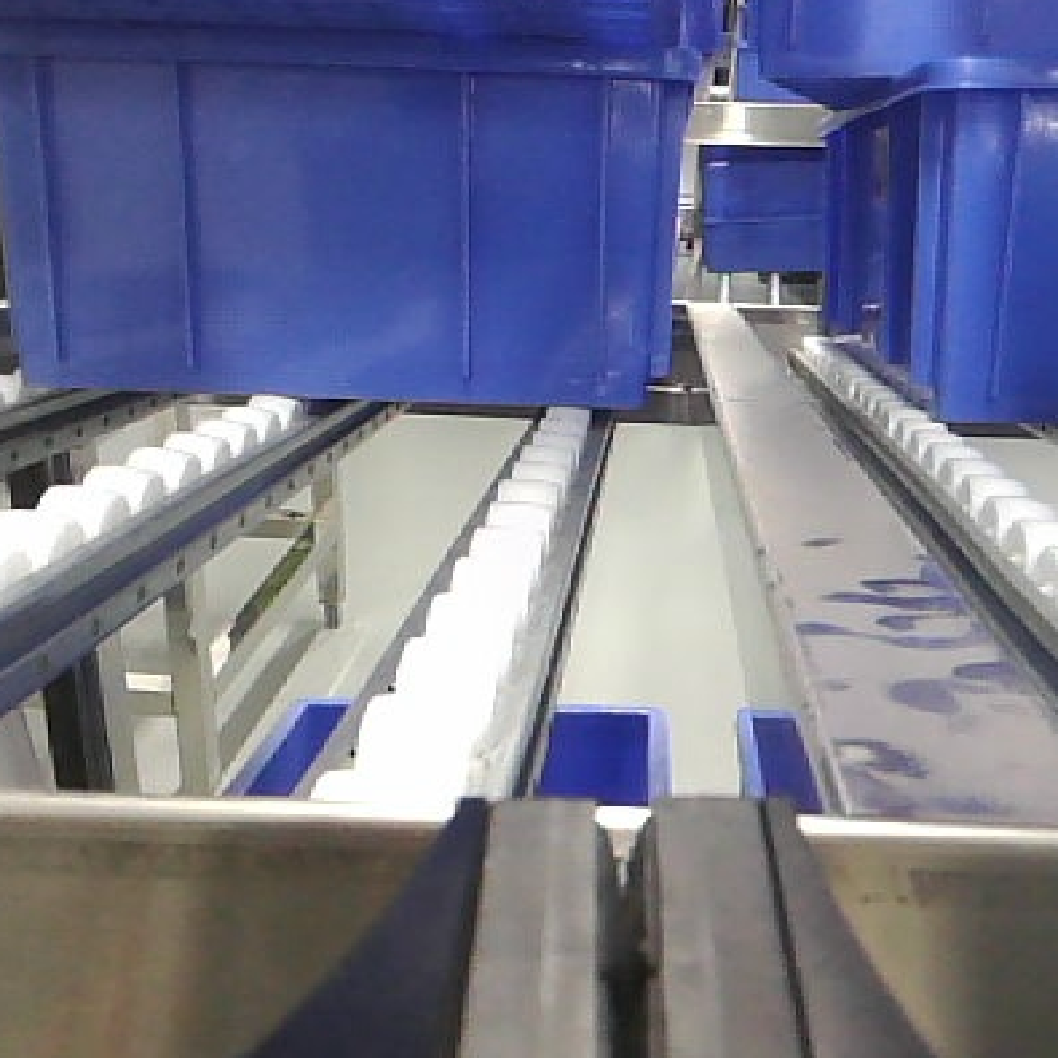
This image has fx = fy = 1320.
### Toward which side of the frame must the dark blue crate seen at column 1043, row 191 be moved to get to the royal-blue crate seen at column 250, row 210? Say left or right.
Left

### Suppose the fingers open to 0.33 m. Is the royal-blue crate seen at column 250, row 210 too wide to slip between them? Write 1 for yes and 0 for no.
0

